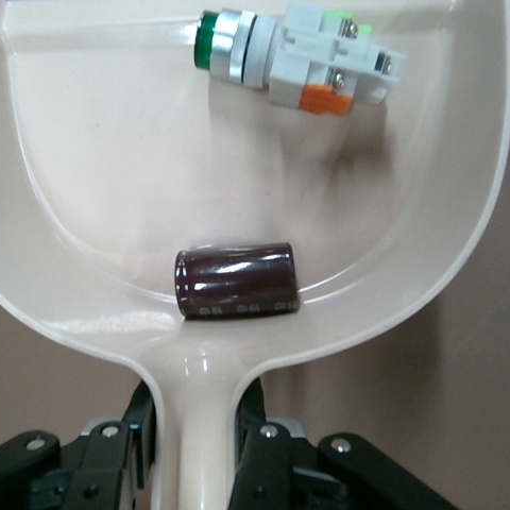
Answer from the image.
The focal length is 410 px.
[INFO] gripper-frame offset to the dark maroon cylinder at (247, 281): right 2 centimeters, then up 5 centimeters, then forward 2 centimeters
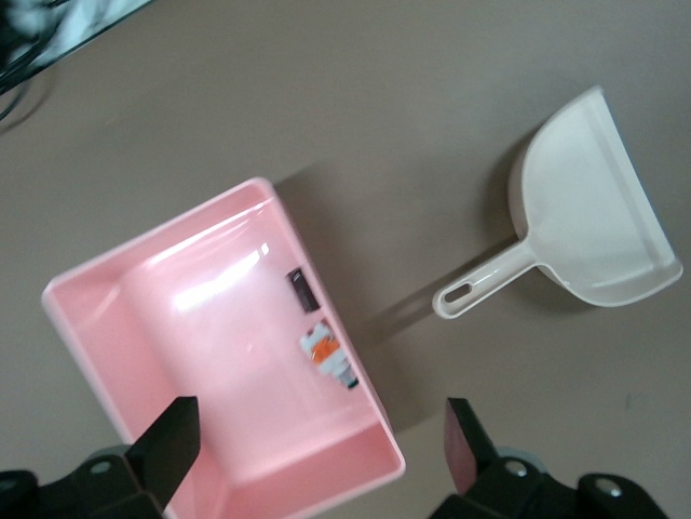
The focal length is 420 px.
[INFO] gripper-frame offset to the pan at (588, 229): right 29 centimeters, then up 7 centimeters, then forward 33 centimeters
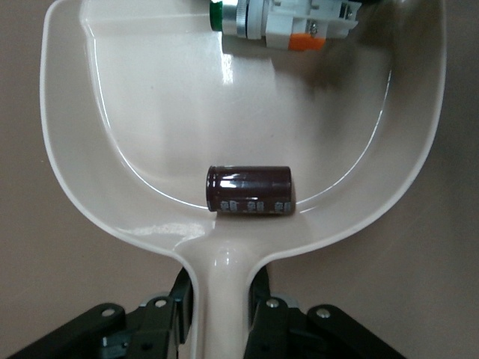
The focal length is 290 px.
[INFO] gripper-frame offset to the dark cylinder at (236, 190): right 1 centimeter, then up 6 centimeters, then forward 2 centimeters
